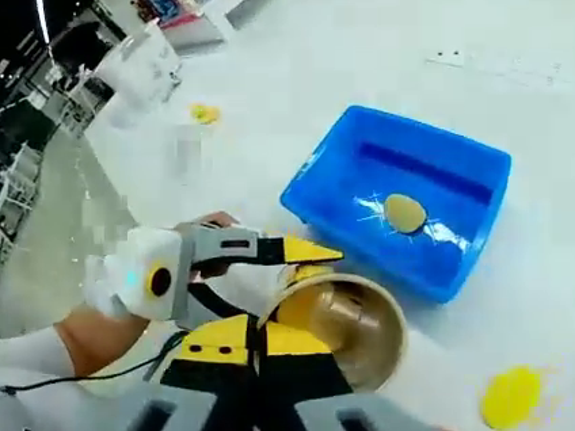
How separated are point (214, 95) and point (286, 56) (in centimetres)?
22.2

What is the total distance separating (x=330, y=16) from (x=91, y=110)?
5104mm

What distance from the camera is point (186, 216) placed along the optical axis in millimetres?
521

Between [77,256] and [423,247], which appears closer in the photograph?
[423,247]

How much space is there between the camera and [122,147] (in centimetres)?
85.1

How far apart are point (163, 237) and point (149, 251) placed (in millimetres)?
15

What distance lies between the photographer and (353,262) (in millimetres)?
344

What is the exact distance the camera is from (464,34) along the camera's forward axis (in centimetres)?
41.3

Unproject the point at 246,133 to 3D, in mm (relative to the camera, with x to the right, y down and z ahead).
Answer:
(-83, -166, 557)

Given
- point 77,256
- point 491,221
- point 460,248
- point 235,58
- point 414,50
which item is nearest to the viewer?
point 491,221

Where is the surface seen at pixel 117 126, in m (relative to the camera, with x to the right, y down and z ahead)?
(-0.711, -0.358, 1.000)

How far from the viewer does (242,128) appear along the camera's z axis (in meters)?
0.574

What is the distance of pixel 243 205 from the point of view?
469 mm

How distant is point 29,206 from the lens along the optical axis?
408.7cm

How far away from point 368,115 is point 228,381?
360 millimetres

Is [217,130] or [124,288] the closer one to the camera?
[124,288]

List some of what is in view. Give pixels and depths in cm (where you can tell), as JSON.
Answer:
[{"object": "blue box", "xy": [355, 198], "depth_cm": 37.9}, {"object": "white table", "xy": [464, 30], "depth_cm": 41.8}, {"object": "yellow disc", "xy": [513, 396]}]

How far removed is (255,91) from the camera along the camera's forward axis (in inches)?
24.51
